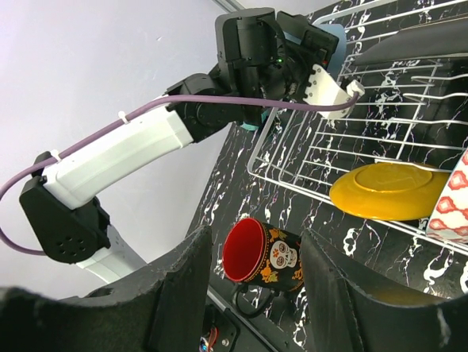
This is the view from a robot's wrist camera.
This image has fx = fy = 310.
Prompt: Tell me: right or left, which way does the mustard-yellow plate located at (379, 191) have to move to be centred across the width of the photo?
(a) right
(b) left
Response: b

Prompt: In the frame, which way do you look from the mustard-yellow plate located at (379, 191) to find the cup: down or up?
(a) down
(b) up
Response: a

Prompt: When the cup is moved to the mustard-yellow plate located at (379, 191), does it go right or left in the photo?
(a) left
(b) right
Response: b

